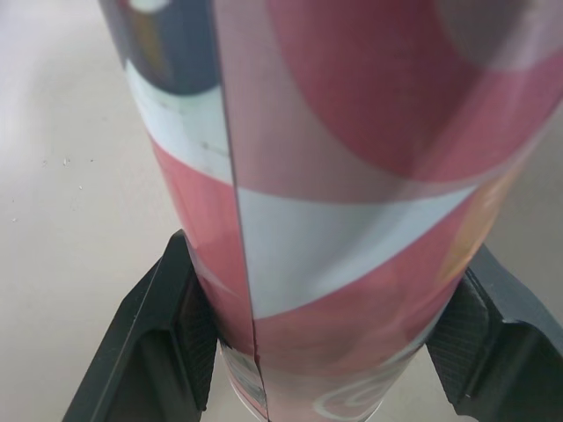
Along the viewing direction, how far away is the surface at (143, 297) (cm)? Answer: Approximately 6.2 cm.
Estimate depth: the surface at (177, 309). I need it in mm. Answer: I'd say 59 mm.
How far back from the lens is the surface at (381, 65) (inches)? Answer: Roughly 1.6 in from the viewpoint.
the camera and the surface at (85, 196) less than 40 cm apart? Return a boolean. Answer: True
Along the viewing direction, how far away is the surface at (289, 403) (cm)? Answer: The camera is 7.3 cm from the surface at (289, 403).
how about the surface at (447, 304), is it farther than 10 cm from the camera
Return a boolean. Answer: False
